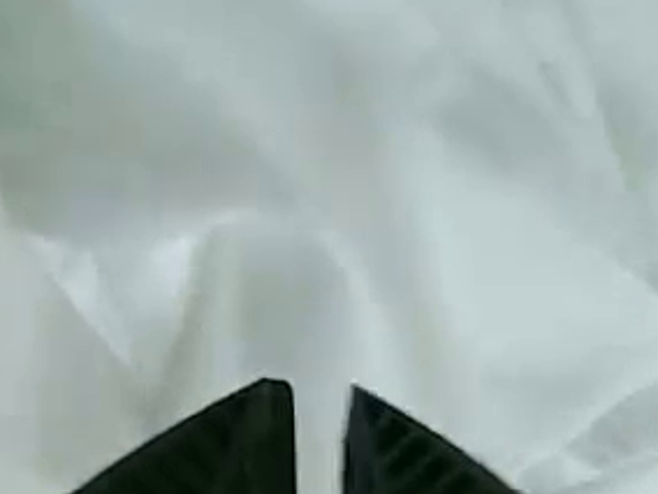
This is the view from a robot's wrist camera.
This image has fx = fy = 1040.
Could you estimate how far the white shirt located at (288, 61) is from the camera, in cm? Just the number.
18
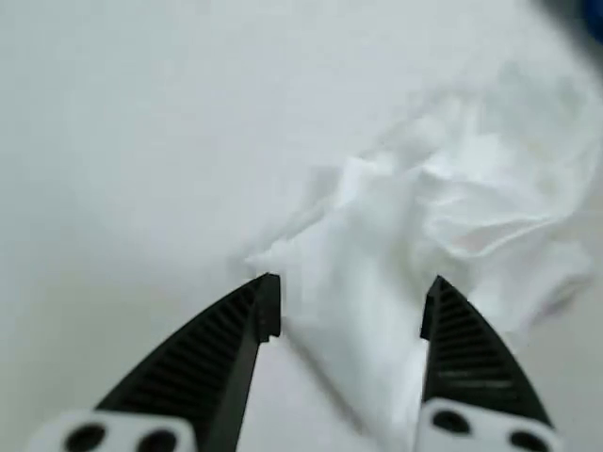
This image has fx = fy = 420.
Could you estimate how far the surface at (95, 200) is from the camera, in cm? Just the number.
26
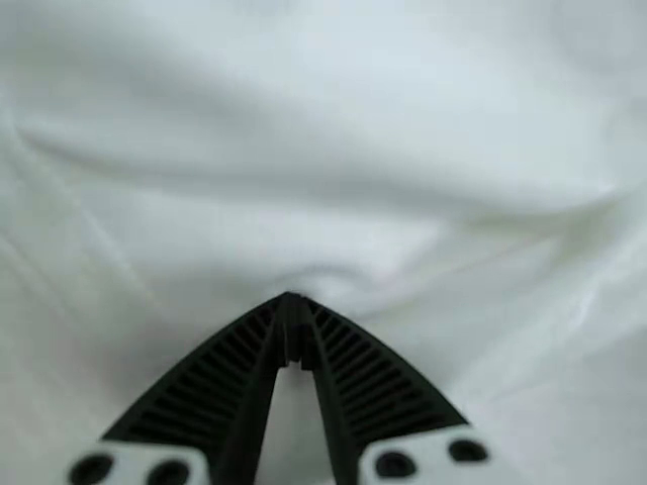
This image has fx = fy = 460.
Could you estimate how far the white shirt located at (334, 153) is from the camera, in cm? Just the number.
14
